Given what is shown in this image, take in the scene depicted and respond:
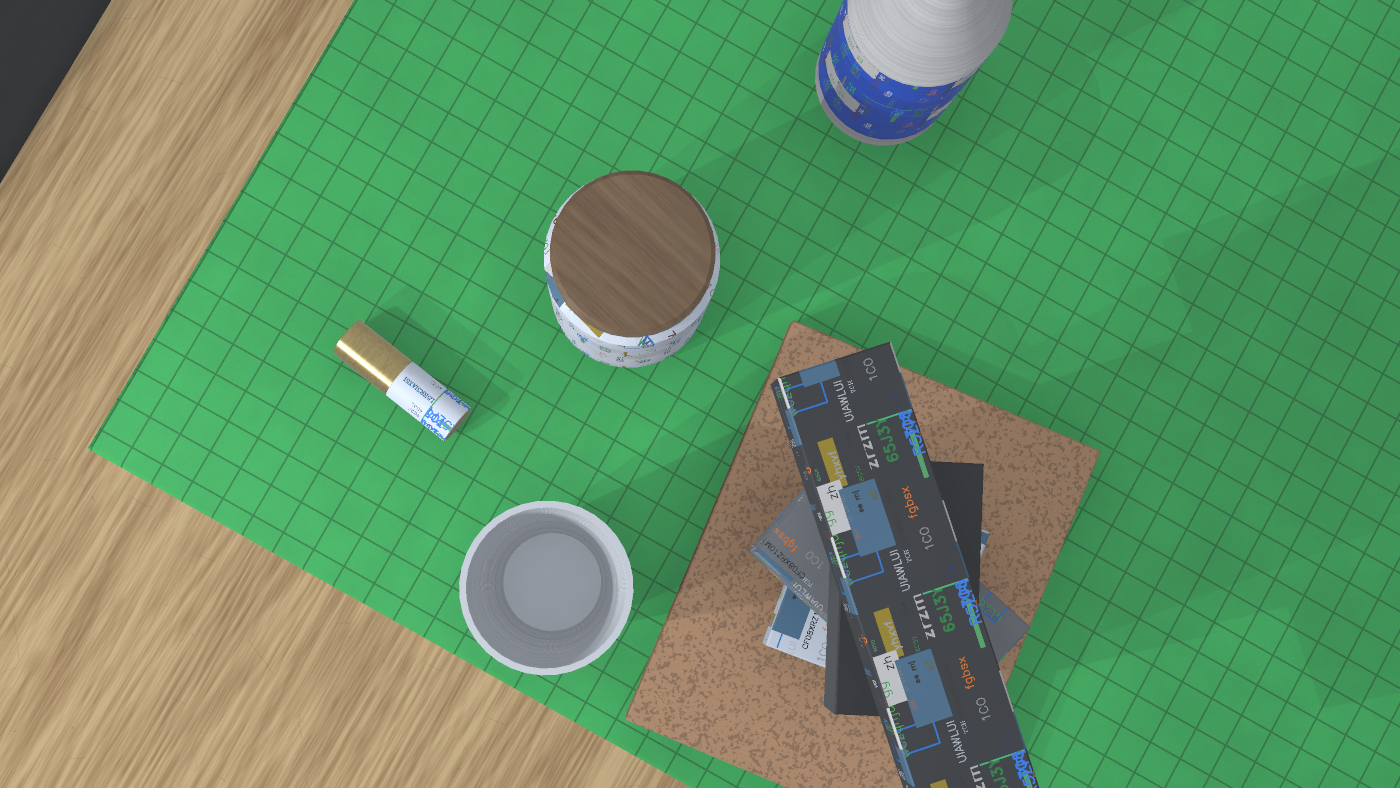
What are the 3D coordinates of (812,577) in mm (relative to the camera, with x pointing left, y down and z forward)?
(-50, 82, 838)

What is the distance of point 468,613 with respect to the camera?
0.829m

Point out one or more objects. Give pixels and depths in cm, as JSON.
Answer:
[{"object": "jar", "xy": [631, 267], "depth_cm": 80.3}, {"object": "battery", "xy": [401, 380], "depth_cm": 90.9}]

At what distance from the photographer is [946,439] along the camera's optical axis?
92.0 centimetres

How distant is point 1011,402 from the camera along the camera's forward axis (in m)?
0.945

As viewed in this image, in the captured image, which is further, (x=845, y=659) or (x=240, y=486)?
(x=240, y=486)

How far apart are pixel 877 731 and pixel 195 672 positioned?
80.2 centimetres

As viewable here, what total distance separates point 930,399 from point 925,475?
0.523ft

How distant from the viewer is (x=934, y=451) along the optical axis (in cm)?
92.0

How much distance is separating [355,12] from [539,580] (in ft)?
0.983

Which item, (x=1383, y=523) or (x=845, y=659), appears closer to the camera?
(x=845, y=659)

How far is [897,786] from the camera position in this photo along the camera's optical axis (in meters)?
0.907

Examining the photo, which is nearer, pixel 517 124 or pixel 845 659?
pixel 845 659

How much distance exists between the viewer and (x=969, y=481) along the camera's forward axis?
2.641ft

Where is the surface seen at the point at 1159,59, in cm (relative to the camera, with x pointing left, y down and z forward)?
(-23.6, -17.2, 96.1)

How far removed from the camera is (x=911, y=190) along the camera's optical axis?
0.950 m

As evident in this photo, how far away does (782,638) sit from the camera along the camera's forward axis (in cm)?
88.8

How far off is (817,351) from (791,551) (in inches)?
4.86
